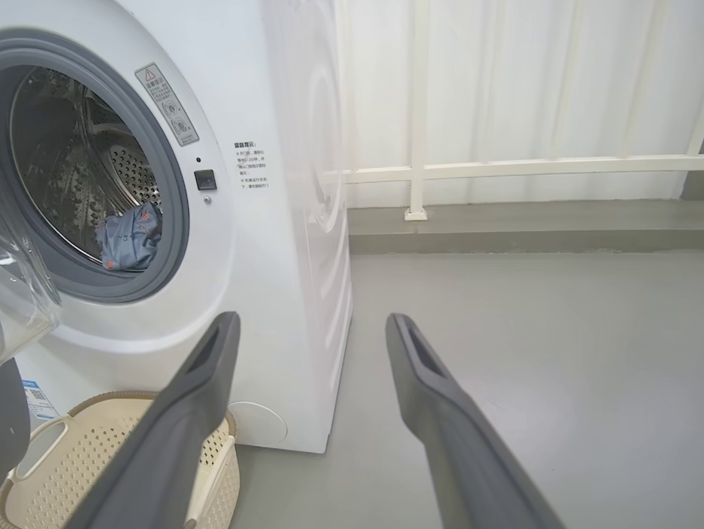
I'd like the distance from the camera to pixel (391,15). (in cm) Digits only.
96.3
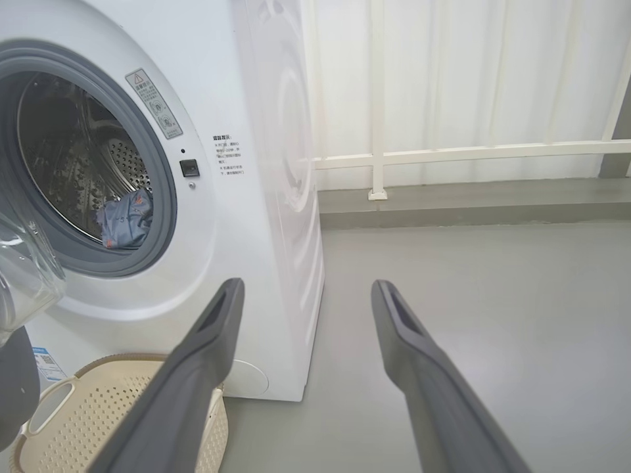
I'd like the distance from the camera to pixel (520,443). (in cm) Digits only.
48.3
